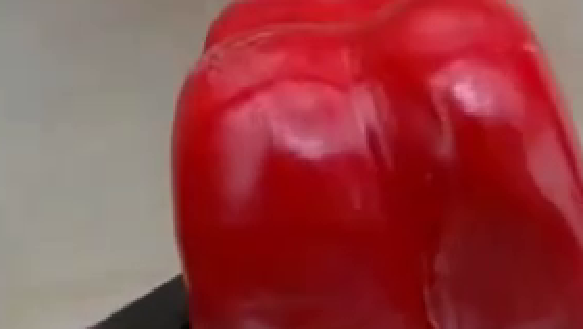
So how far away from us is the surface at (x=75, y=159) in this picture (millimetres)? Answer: 127 millimetres
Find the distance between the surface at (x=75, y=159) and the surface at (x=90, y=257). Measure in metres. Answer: 0.026 metres
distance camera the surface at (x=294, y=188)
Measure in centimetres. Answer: 6.7 centimetres
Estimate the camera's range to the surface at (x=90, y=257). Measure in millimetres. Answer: 144 millimetres
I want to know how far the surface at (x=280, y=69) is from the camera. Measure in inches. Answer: 2.7 inches
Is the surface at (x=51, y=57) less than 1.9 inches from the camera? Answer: no
